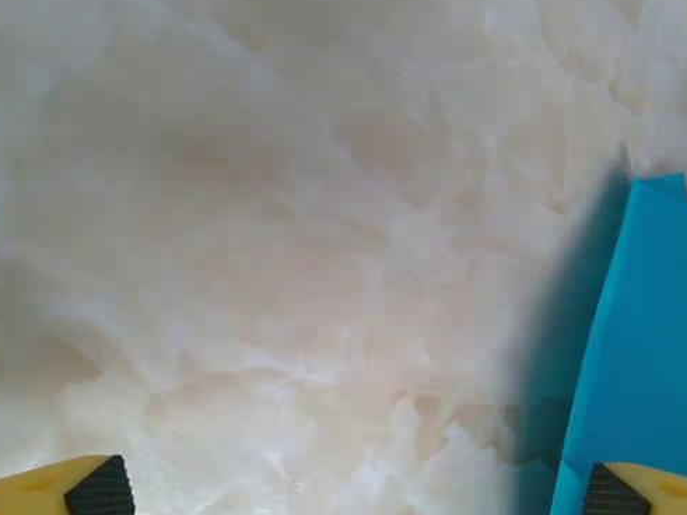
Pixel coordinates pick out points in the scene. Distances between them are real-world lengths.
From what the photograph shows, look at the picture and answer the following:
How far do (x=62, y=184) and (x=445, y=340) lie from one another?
0.107 metres

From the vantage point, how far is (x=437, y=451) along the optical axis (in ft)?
0.540

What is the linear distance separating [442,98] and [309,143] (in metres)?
0.042

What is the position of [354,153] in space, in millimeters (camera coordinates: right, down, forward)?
(3, -26, 139)

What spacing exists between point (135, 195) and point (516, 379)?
0.129 m

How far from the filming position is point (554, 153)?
0.566 feet

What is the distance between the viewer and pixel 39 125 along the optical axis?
0.106 metres

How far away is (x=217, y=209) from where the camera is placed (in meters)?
0.124

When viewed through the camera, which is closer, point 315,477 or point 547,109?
point 315,477

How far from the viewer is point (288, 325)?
5.34 inches

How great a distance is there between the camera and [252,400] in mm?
133

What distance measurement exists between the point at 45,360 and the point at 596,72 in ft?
0.576

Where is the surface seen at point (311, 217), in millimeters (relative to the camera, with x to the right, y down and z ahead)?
(-8, -10, 135)

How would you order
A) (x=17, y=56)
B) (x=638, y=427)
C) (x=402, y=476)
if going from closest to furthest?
(x=17, y=56), (x=402, y=476), (x=638, y=427)

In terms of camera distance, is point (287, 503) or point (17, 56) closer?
point (17, 56)

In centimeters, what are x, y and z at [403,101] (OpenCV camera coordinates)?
(1.6, -4.0, 14.4)

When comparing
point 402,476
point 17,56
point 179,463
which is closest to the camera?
point 17,56

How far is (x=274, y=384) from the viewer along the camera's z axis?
0.136 m

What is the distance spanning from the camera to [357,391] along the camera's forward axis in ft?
0.485

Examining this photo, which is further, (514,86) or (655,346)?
(655,346)

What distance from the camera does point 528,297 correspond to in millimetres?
175

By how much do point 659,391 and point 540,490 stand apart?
5.4cm

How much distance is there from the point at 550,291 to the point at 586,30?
83 millimetres
